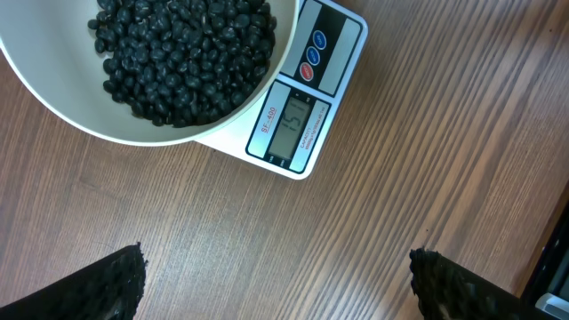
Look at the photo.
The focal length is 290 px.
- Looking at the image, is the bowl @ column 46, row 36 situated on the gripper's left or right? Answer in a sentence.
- Aligning the TCP with the bowl @ column 46, row 36 requires a shift to the left.
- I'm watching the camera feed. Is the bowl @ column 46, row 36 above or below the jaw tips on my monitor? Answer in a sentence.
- In the picture, the bowl @ column 46, row 36 is above the jaw tips.
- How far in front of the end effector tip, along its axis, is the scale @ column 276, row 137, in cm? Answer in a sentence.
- The axial distance from the jaws to the scale @ column 276, row 137 is 16.5 centimetres.
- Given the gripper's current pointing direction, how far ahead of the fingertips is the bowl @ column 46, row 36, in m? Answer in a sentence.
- The approach depth from the fingertips to the bowl @ column 46, row 36 is about 0.127 metres.
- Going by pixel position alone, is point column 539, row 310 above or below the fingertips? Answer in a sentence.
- In the picture, point column 539, row 310 is below the fingertips.
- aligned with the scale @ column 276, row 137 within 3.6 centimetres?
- Yep
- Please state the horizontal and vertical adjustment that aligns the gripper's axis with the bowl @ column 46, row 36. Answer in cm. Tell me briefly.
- Move the gripper 15.1 centimetres left and 6.4 centimetres up.
